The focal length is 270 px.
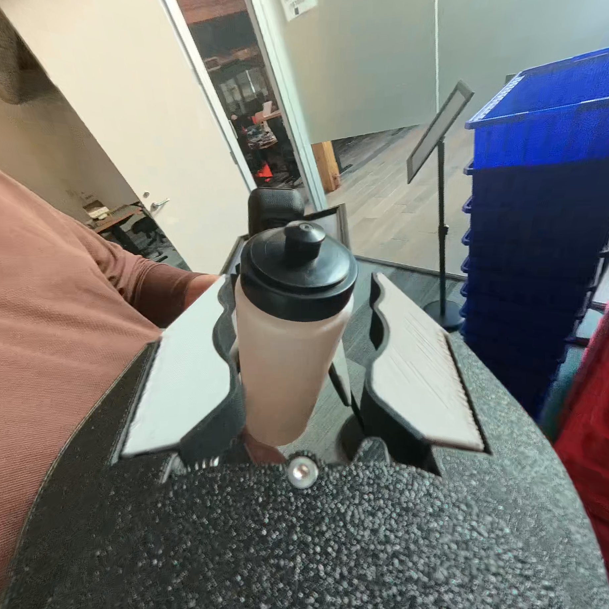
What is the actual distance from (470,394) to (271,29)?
2.192 meters

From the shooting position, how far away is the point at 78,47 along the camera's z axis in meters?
1.658

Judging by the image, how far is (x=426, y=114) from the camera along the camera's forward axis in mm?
1281

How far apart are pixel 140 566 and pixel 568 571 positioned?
6.8 centimetres

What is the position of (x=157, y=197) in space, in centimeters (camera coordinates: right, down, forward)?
(-121.9, -89.0, 218.7)

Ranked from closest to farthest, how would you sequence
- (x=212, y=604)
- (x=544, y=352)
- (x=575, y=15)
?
(x=212, y=604) → (x=544, y=352) → (x=575, y=15)

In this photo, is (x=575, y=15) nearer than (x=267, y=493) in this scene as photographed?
No

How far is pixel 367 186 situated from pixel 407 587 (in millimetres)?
3811

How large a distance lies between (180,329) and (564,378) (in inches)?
61.93

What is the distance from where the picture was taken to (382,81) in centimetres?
132.6

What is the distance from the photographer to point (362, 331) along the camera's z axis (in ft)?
5.582

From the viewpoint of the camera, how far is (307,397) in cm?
20.7

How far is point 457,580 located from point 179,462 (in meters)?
0.054

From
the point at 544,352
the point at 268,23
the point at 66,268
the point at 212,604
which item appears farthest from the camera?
the point at 268,23

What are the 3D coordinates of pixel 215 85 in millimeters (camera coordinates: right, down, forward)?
(-1517, -3718, 4473)

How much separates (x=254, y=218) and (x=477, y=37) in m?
1.435

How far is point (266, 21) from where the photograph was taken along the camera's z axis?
150.4 centimetres

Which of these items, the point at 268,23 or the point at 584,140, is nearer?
the point at 584,140

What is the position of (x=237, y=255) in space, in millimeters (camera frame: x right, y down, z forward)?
(-177, -131, 698)

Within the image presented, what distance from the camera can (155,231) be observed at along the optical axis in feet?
13.768

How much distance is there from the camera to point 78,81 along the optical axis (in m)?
1.701

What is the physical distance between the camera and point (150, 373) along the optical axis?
0.253 ft

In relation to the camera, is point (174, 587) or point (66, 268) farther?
point (66, 268)
